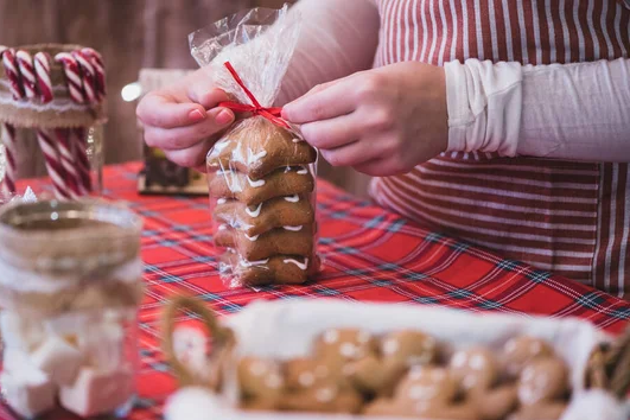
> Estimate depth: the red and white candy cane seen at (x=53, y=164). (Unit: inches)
About 42.9 in.
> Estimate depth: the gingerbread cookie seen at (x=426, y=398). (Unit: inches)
About 23.5 in.
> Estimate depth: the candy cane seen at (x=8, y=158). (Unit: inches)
About 42.9 in.
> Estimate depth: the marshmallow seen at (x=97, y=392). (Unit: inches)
About 25.8 in.
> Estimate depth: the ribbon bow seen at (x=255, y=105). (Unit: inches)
About 35.0 in.
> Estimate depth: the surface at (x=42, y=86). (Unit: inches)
About 40.8 in.
